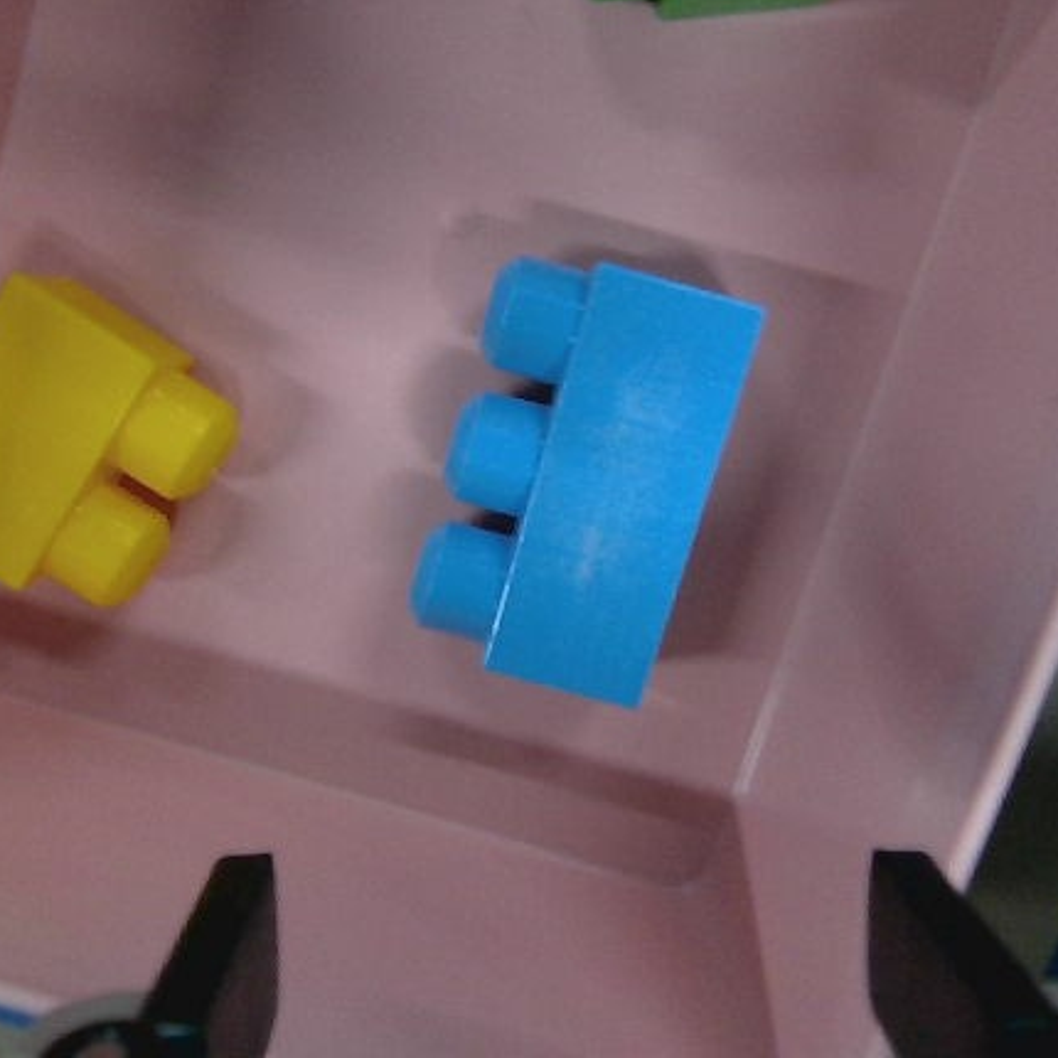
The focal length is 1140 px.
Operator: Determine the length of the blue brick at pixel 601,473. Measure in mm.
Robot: 94
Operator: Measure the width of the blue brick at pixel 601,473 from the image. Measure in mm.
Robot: 58
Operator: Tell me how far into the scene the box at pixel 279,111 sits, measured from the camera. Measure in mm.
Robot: 273
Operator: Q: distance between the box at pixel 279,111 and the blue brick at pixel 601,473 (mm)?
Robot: 117
